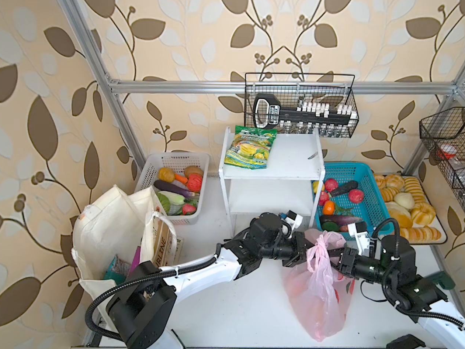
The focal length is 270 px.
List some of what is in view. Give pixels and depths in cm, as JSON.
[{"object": "green cabbage", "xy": [166, 205], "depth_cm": 103.7}, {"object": "brown potato", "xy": [169, 175], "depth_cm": 114.0}, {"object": "red tomato", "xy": [194, 180], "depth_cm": 109.3}, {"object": "small orange persimmon", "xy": [329, 205], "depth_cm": 104.3}]
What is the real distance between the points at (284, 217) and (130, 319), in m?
0.446
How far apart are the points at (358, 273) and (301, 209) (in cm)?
28.5
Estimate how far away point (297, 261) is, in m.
0.705
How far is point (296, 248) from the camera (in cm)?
67.5
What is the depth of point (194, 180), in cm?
109.4
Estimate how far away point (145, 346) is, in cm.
45.9
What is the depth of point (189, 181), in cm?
109.5
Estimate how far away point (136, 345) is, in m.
0.440
